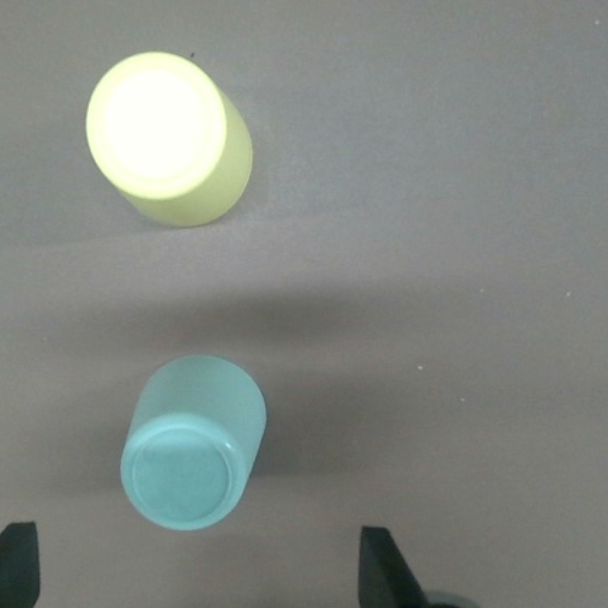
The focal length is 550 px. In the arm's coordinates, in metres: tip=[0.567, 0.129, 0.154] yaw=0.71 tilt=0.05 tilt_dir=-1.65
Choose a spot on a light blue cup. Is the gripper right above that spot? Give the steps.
Light blue cup: pixel (198, 423)
Going straight down, the gripper lands at: (220, 451)
Offset right in the image ≈ -0.009 m
Offset up in the image ≈ 0.012 m
Image right, in the arm's axes = (cos(yaw), sin(yaw)) = (cos(0.71), sin(0.71)) = (0.758, 0.652)
Image up, in the arm's axes = (-sin(yaw), cos(yaw)) = (-0.652, 0.758)
Move = offset right × image right + offset up × image up = -0.009 × (0.758, 0.652) + 0.012 × (-0.652, 0.758) = (-0.015, 0.003) m
Goal = tip + move = (0.567, 0.129) + (-0.015, 0.003) = (0.552, 0.132) m
Length of the move = √((-0.015)² + 0.003²) = 0.015 m
Lined up (within 0.02 m)? 0.015 < 0.02, so yes
